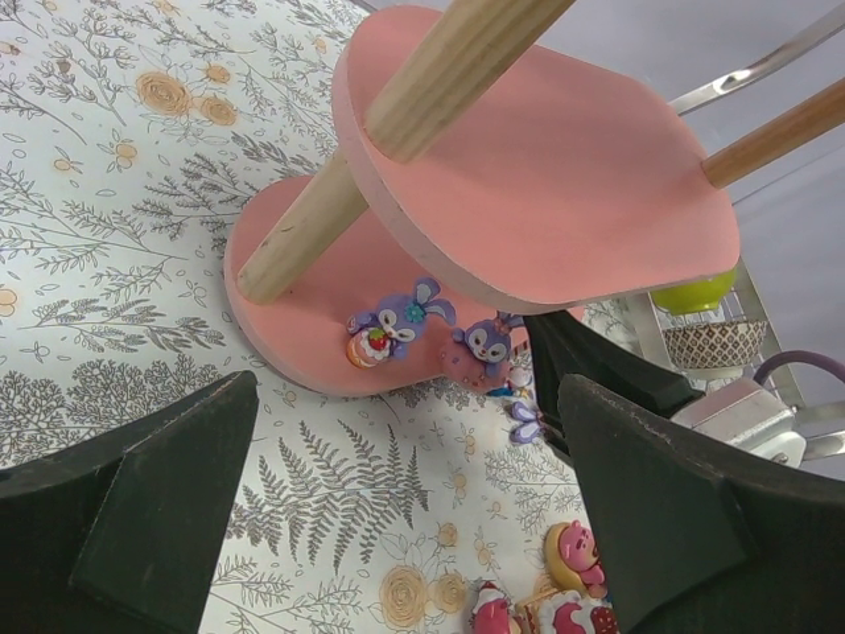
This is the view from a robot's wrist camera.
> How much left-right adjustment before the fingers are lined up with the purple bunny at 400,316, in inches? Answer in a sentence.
Compared with the fingertips, the purple bunny at 400,316 sits off to the side by 0.3 inches to the left.
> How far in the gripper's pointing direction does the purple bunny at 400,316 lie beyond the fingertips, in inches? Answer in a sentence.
The forward distance from the fingertips along the approach axis to the purple bunny at 400,316 is 5.5 inches.
